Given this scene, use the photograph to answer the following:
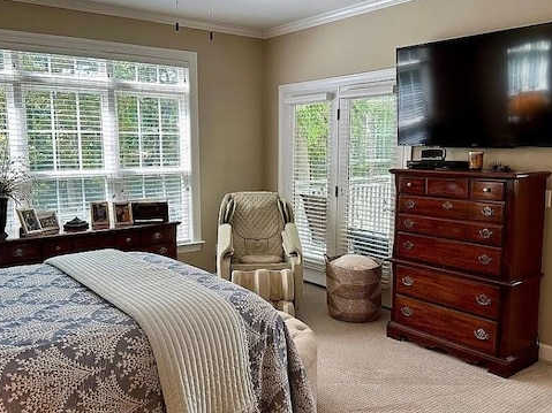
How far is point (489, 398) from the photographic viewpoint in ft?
10.2

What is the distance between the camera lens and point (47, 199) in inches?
173

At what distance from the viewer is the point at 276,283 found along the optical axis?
13.9ft

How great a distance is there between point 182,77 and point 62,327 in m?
3.76

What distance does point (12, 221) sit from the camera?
13.8 feet

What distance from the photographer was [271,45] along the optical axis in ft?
18.7

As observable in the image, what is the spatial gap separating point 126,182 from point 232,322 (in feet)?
10.5

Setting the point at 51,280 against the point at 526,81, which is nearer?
the point at 51,280

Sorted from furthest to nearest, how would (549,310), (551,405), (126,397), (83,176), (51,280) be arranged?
(83,176)
(549,310)
(551,405)
(51,280)
(126,397)

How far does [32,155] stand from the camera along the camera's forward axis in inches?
169

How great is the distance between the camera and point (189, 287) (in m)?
2.25

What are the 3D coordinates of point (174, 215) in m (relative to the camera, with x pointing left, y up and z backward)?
(1.09, -0.10, -5.25)

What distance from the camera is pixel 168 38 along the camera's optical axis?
498 cm

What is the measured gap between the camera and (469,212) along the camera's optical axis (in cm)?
347

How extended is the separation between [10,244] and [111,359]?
7.88 ft

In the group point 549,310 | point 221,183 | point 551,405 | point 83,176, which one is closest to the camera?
point 551,405

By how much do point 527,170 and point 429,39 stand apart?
1.35 metres

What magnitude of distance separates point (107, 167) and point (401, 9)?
304 centimetres

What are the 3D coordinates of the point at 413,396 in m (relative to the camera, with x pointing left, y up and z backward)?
(-0.85, -1.18, -3.11)

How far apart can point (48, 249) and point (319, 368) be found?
7.52 feet

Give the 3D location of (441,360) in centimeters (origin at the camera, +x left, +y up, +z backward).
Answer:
(-119, -111, -362)

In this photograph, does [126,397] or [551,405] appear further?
[551,405]

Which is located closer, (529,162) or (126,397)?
(126,397)
